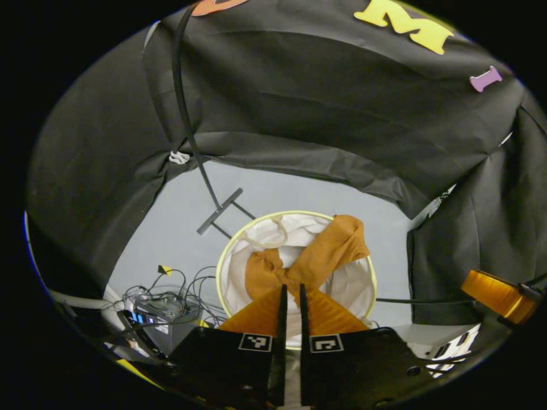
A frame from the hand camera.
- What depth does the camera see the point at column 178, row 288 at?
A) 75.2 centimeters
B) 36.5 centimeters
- B) 36.5 centimeters
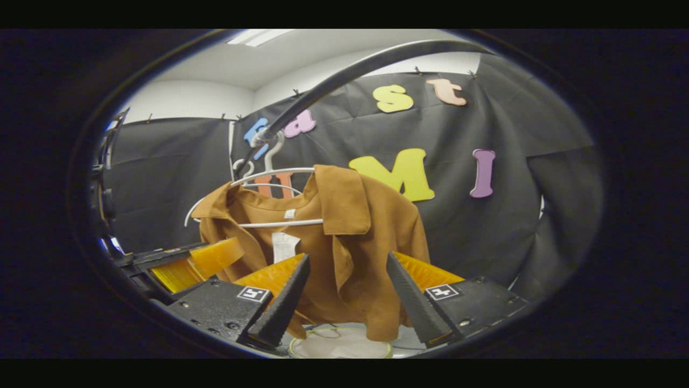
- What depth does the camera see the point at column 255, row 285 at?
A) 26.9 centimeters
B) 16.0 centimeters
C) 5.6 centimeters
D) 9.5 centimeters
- D) 9.5 centimeters
